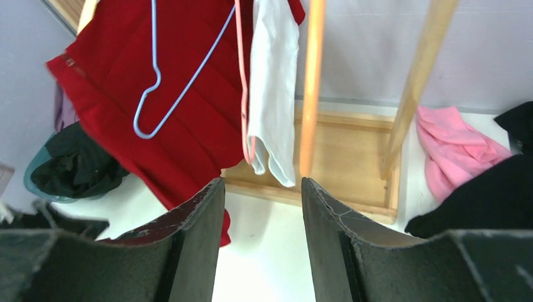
| remaining gripper advance to the red garment @ (102, 72) | 191 mm |
| sideways move to the red garment @ (102, 72) | 189 mm to the left |
